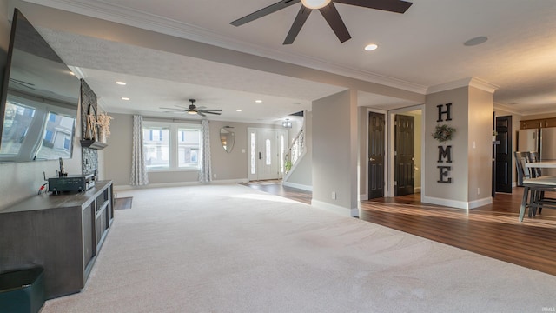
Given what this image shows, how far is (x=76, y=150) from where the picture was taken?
12.9ft

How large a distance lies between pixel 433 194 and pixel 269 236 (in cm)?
397

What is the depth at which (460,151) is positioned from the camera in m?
4.75

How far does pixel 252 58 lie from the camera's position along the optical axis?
3.24m

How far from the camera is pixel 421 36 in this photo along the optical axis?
2.94m

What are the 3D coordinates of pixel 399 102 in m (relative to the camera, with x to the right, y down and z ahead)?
(2.62, -1.18, 5.23)

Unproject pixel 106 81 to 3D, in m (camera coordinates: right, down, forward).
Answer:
(-3.18, -1.39, 4.47)

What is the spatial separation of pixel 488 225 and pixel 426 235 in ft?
4.09

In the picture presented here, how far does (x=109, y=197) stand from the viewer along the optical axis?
365 cm

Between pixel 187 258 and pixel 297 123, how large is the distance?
835 cm

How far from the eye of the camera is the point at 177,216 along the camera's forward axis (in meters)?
4.30

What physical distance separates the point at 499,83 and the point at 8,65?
23.3 ft

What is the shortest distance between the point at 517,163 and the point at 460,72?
1948 millimetres

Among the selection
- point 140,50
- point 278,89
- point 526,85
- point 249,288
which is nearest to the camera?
point 249,288

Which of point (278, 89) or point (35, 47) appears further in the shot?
point (278, 89)

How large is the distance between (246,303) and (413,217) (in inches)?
134

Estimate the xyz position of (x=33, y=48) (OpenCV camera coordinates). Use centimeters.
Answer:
(-217, -96, 214)

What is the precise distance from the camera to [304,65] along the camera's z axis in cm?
365

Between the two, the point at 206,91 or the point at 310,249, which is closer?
the point at 310,249

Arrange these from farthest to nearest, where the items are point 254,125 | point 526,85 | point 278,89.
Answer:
point 254,125
point 526,85
point 278,89

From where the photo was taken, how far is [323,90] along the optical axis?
425cm

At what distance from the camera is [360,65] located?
3920 millimetres

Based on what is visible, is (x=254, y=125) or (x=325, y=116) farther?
(x=254, y=125)
